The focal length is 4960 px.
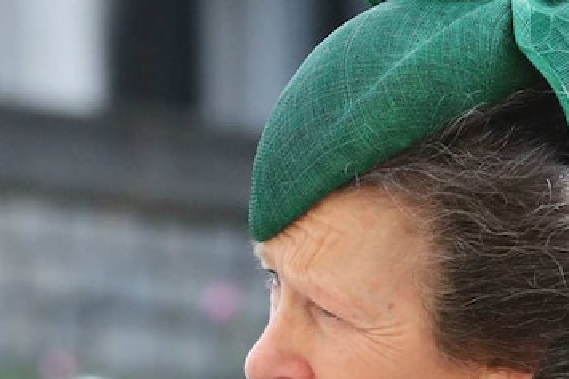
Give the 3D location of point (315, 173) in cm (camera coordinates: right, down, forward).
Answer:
(3, -1, 461)

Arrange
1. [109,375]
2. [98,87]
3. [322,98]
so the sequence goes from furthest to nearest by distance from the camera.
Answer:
1. [98,87]
2. [109,375]
3. [322,98]

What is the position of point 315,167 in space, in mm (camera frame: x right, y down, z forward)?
(29, -21, 4618)

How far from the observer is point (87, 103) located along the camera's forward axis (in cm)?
2856

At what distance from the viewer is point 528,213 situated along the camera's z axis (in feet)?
15.4

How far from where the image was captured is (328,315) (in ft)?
15.5

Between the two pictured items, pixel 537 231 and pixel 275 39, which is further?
pixel 275 39

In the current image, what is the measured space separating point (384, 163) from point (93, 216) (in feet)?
61.0

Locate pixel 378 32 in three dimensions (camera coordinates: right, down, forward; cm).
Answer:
(9, -15, 466)

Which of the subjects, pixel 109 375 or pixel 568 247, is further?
pixel 109 375

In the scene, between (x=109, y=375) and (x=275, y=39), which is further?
(x=275, y=39)

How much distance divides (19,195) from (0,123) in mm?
341

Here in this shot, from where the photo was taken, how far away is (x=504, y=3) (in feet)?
15.3

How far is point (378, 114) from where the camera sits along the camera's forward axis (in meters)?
4.58

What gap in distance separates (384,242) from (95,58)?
24.4 m

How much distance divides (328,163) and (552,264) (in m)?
0.26

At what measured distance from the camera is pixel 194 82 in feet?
98.4

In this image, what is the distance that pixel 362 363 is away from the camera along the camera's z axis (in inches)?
185

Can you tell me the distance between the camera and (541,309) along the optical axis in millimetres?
4760

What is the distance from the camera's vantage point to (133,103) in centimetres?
2943

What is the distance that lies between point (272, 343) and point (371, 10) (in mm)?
333

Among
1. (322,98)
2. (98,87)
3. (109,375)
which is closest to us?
(322,98)

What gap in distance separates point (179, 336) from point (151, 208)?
629 mm
